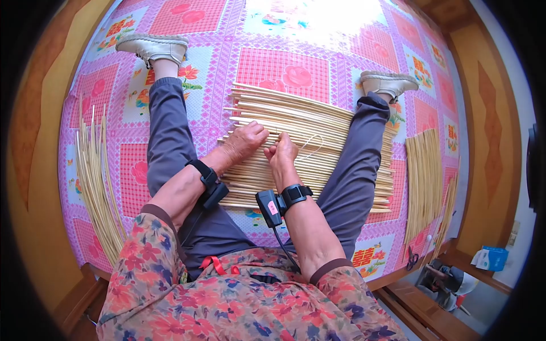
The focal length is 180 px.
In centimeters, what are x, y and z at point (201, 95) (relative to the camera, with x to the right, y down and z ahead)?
(-20.5, -21.0, 43.9)

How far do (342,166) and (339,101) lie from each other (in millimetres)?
217

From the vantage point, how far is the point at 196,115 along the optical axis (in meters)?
0.45

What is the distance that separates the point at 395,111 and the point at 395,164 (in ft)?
0.69

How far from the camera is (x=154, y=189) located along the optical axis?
0.32m

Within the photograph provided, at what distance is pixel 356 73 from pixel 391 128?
0.808 ft

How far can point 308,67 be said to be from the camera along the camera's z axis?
1.576ft

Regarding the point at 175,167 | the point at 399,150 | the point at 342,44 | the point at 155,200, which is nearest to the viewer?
the point at 155,200

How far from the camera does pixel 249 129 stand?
400 millimetres

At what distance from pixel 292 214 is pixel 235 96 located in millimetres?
341

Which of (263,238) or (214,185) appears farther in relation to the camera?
(263,238)

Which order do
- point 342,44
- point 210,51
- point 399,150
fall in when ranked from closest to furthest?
1. point 210,51
2. point 342,44
3. point 399,150

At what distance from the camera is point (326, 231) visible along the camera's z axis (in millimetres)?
274

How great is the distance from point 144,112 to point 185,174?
0.33 m

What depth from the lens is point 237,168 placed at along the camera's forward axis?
46.8cm

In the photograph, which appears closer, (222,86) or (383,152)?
(222,86)

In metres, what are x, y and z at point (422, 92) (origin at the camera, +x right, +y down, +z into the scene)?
(0.770, -0.395, 0.590)

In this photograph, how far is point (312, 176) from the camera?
19.87 inches

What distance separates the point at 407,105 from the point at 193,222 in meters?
0.90

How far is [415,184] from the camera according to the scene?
579 mm

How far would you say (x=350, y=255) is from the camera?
414 mm

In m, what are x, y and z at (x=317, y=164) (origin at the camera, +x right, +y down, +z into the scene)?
(0.128, -0.014, 0.500)

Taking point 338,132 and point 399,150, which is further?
point 399,150
